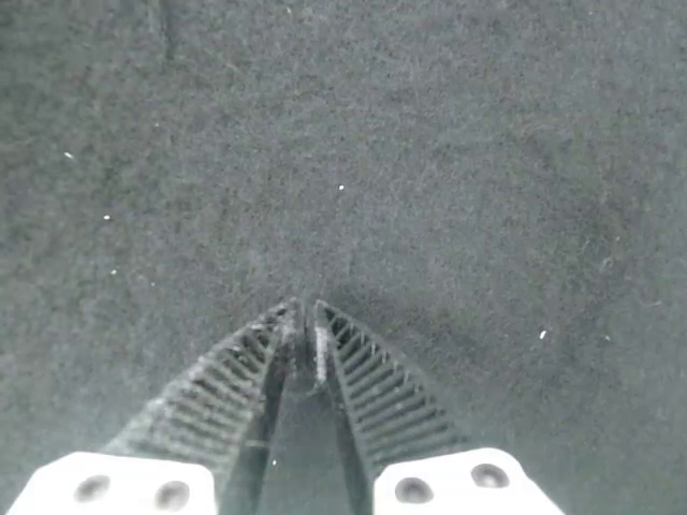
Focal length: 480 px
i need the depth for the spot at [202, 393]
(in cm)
9.8 centimeters.

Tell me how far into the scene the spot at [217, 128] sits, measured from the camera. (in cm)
14.8 centimeters.

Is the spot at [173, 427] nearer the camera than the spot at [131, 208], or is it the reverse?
The spot at [173, 427].

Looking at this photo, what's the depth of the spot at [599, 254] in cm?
16.1 centimeters.

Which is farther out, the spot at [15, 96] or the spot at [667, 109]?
The spot at [667, 109].

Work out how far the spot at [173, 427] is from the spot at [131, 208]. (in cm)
7.9 centimeters.

